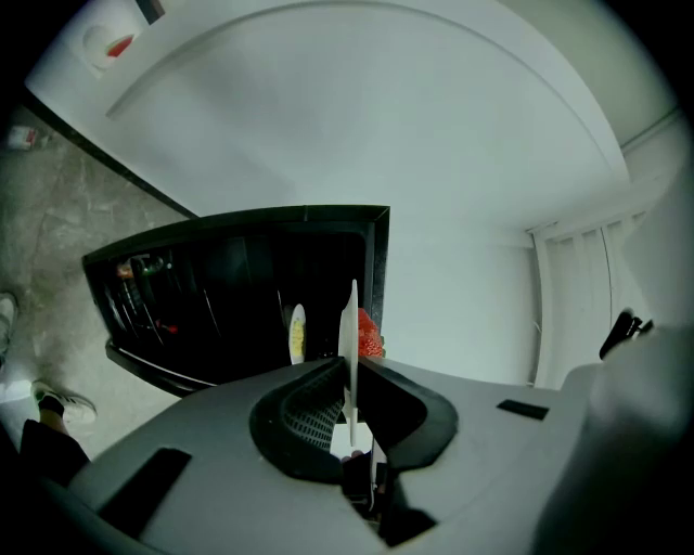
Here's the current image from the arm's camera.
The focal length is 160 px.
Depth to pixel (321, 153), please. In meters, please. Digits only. 0.481
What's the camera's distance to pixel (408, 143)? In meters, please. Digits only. 0.450
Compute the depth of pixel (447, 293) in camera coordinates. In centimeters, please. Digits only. 100.6
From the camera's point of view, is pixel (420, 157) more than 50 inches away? no
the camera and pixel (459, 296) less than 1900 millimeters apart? yes
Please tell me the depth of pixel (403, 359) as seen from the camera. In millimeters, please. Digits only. 977
